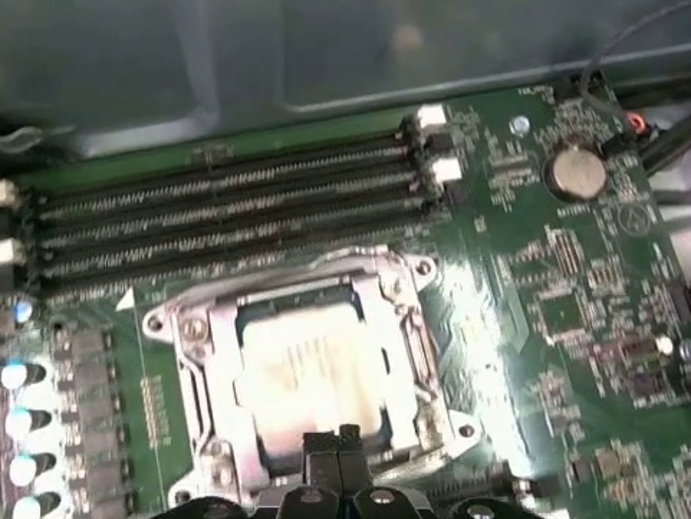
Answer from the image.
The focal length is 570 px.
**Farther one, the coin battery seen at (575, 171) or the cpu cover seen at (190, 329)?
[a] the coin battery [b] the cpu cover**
a

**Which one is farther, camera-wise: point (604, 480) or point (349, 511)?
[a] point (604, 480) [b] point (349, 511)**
a

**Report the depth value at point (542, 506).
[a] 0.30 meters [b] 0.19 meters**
b

